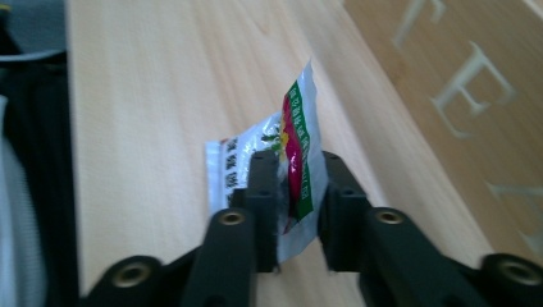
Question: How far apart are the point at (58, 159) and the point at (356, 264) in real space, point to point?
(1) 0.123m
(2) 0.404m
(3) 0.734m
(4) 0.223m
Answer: 4

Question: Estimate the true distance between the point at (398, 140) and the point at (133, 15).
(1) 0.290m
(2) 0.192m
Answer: 2

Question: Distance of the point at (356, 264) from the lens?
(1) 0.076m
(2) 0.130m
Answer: 1

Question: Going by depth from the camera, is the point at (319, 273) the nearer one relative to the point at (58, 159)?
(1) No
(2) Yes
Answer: 2

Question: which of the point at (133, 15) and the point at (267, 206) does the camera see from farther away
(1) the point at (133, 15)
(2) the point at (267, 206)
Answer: 1

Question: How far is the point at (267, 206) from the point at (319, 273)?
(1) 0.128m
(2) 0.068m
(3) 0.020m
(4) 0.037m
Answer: 2

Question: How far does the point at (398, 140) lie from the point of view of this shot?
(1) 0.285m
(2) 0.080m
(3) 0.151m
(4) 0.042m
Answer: 3

